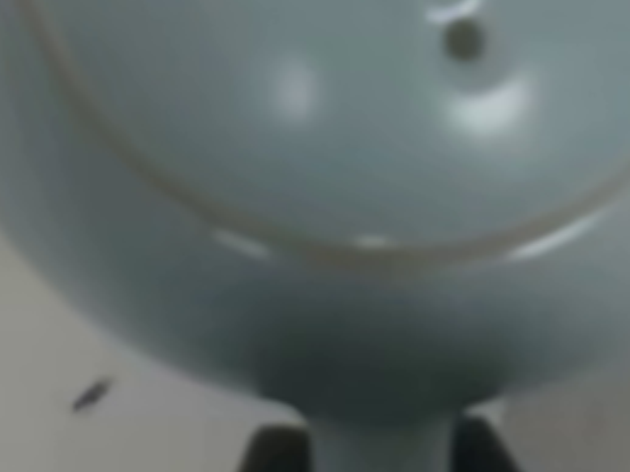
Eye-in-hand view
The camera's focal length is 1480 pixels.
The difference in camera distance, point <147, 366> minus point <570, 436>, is -18.7cm.
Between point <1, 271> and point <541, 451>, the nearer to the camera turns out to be point <1, 271>.
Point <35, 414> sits 30.0cm from the camera.
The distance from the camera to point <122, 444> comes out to 33.0cm.
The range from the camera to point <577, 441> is 50.5cm.
